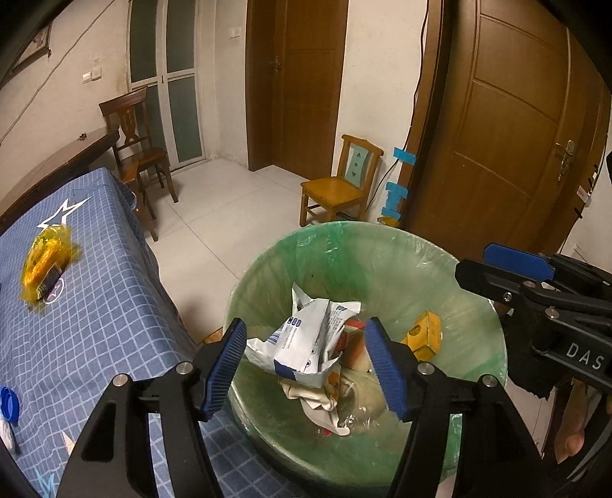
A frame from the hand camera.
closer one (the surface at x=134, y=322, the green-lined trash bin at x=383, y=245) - The surface at x=134, y=322.
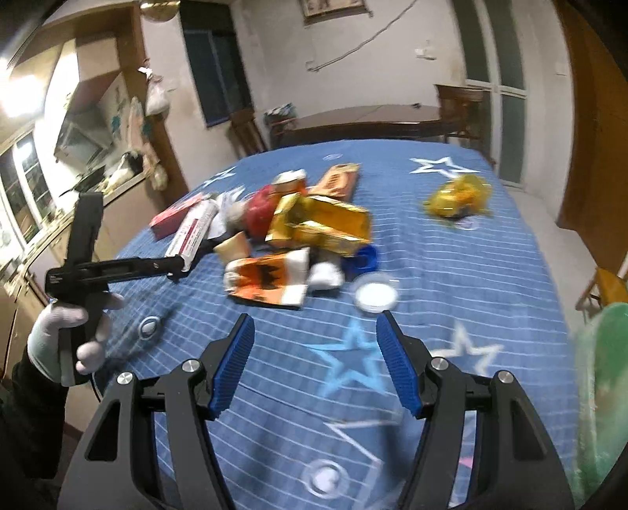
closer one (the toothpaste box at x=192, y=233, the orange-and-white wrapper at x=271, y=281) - The orange-and-white wrapper.
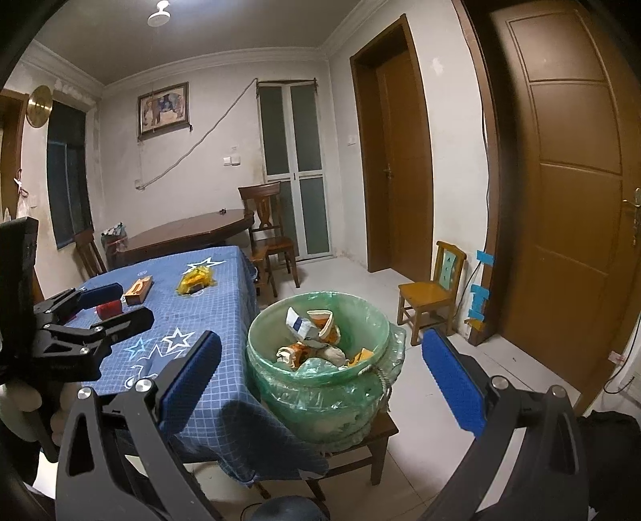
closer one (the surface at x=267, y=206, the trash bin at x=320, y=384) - The trash bin at x=320, y=384.
